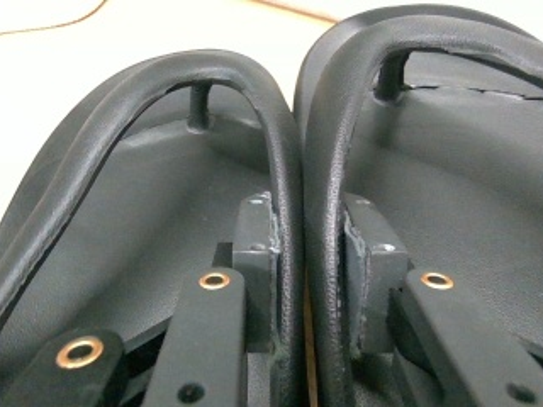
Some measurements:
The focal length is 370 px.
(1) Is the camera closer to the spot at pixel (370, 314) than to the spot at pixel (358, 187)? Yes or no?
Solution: Yes.
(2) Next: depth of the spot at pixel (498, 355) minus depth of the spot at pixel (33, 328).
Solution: About -7.2 cm.
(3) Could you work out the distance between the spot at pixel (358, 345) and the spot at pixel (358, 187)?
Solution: About 9.2 cm.
